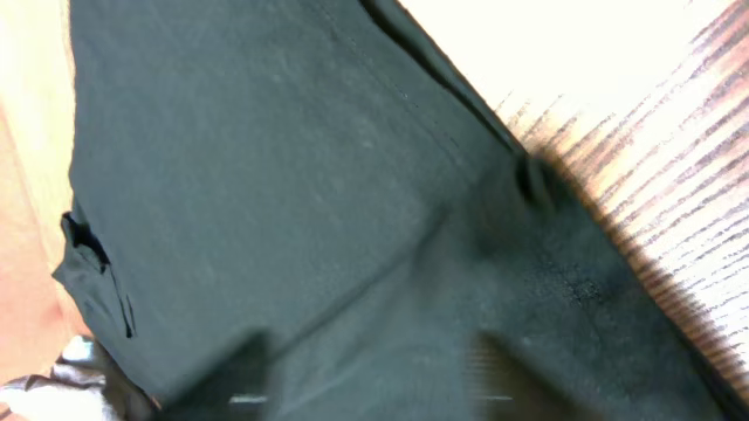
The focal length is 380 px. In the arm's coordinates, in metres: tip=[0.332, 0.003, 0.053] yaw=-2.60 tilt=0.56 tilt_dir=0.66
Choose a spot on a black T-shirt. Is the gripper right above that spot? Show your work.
Black T-shirt: pixel (293, 176)
Going straight down, the gripper lands at: (461, 234)
Error right in the image ≈ -0.085 m
Error up in the image ≈ 0.003 m
Image right, in the arm's axes = (cos(yaw), sin(yaw)) = (cos(-2.60), sin(-2.60)) = (-0.857, -0.516)
Image up, in the arm's axes = (-sin(yaw), cos(yaw)) = (0.516, -0.857)
Move = error right × image right + error up × image up = -0.085 × (-0.857, -0.516) + 0.003 × (0.516, -0.857) = (0.074, 0.041) m
New position = tip + move = (0.332, 0.003) + (0.074, 0.041) = (0.406, 0.044) m
Length of the move = √(0.074² + 0.041²) = 0.085 m
Lined up (within 0.02 m)? 0.085 ≥ 0.02, so no
